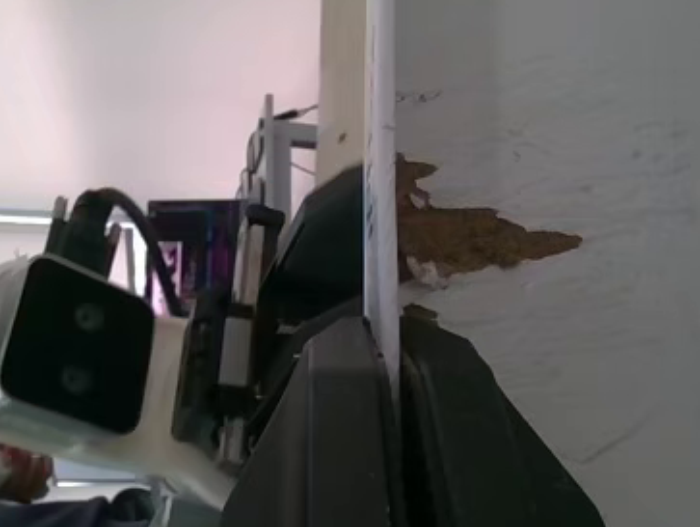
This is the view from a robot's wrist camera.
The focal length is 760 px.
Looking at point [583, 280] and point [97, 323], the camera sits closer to point [583, 280].
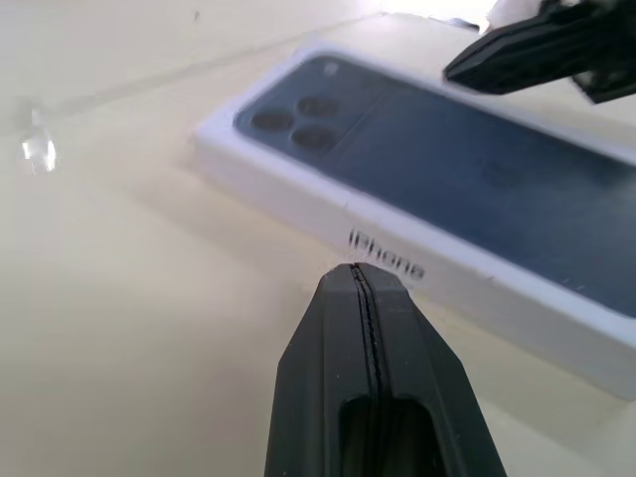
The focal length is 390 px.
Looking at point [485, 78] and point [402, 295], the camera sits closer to point [402, 295].
